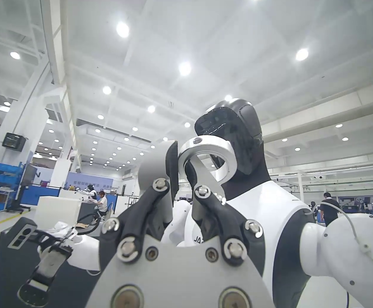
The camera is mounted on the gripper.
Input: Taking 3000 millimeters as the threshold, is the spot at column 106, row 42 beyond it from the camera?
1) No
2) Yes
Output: 2)
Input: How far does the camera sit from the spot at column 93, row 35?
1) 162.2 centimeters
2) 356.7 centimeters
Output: 2)
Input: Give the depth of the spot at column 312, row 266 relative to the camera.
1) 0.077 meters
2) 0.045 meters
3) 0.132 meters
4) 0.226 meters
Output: 4)
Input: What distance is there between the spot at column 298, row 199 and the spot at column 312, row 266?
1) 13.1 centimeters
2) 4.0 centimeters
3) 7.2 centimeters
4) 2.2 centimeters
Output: 1)
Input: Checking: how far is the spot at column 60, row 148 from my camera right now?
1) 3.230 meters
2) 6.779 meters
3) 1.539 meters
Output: 2)
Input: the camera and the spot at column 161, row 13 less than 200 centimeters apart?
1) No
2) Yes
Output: 1)
